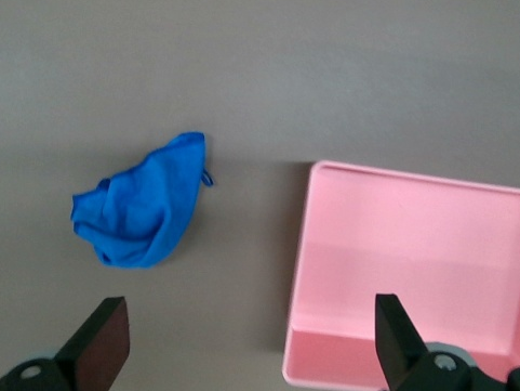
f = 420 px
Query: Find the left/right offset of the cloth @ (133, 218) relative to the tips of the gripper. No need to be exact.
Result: Left by 16cm
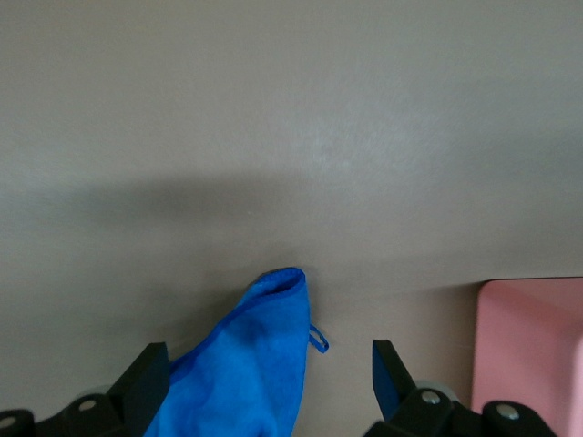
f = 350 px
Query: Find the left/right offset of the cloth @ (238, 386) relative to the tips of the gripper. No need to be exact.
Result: Left by 3cm
